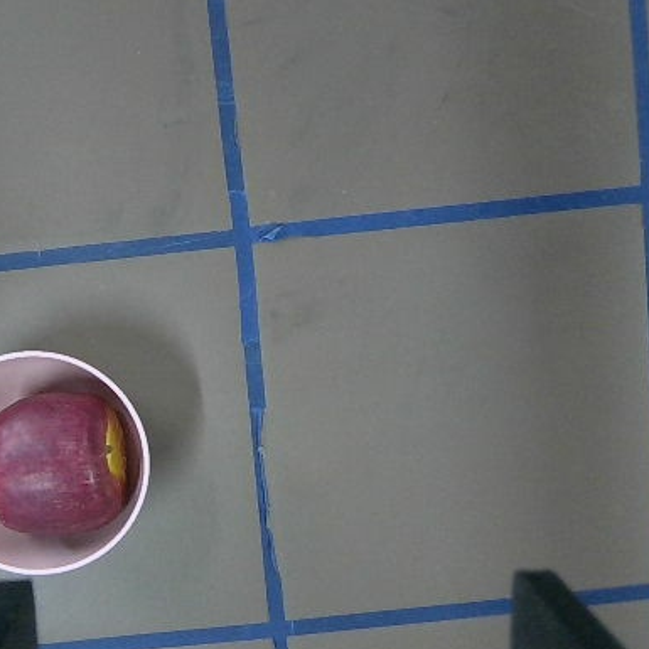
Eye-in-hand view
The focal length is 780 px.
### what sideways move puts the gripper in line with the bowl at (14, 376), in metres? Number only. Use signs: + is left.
0.125

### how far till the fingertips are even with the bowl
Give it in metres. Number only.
0.281

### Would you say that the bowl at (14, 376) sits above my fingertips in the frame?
yes

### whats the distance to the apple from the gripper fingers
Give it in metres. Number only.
0.254

